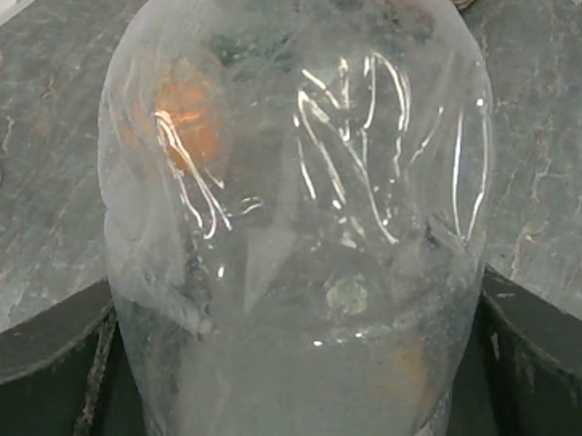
Seen from the camera, the spot at (15,13) lies at a depth of 26 inches.
From the viewpoint of this photo, the spot at (239,12) is 3 inches away.
The distance between the lens and the spot at (491,210) is 21 inches.
The distance between the lens and the spot at (379,314) is 3 inches.
The spot at (488,355) lies at roughly 4 inches from the camera.
From where the picture was taken, the spot at (406,55) is about 3 inches away.
The picture puts the spot at (250,310) at a depth of 3 inches.
